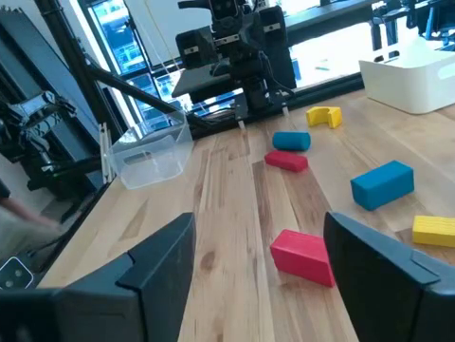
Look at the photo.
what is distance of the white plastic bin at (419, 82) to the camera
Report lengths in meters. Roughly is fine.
Approx. 0.47 m.

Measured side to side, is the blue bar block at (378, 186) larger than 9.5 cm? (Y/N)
N.

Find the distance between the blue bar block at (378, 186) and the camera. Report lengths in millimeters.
Approx. 331 mm.

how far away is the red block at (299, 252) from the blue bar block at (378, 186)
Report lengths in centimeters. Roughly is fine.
Approx. 12 cm.

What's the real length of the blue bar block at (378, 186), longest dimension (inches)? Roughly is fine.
Approx. 3 in.

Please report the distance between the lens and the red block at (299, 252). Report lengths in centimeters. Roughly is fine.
Approx. 28 cm.

